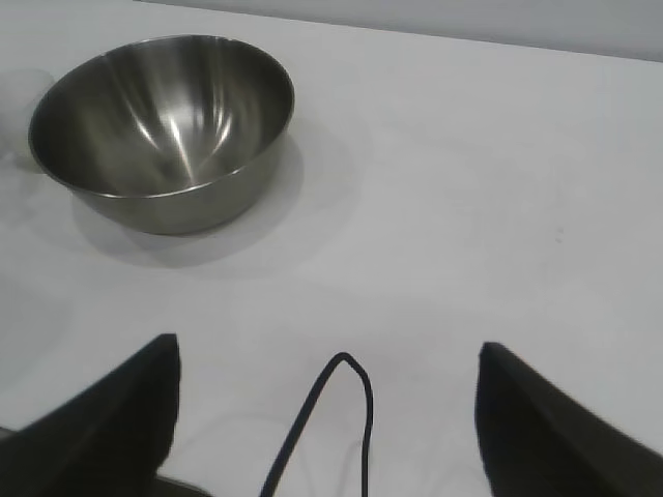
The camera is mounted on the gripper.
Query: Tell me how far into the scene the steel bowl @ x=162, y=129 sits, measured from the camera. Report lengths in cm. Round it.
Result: 52 cm
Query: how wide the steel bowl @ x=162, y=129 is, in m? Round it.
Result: 0.20 m
